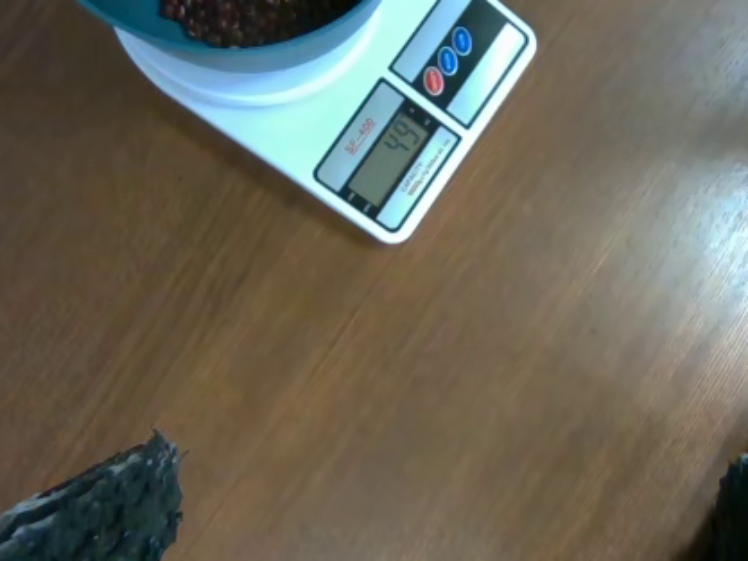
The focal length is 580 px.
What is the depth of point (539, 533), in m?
0.344
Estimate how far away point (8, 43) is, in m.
0.316
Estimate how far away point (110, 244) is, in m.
0.318
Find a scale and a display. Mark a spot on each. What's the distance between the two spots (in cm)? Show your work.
Scale: pixel (363, 120), depth ≈ 31.8 cm
Display: pixel (375, 178), depth ≈ 32.1 cm
Offset across the image ≈ 3.2 cm
Depth offset = 32.1 - 31.8 = 0.3 cm
Distance = sqrt(offset across the image^2 + depth offset^2) = sqrt(3.2^2 + 0.3^2) = 3.2 cm
